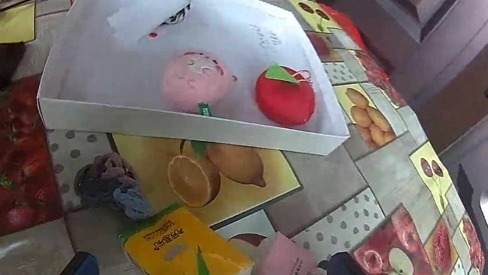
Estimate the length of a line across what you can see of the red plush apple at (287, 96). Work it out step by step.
True size ~ 6.5 cm
Edge pixels: (254, 89), (315, 102)
Apparent size = sqrt((315 - 254)**2 + (102 - 89)**2) = 62 px
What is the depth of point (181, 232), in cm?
16.7
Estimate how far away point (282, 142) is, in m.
0.259
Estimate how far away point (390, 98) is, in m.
0.442
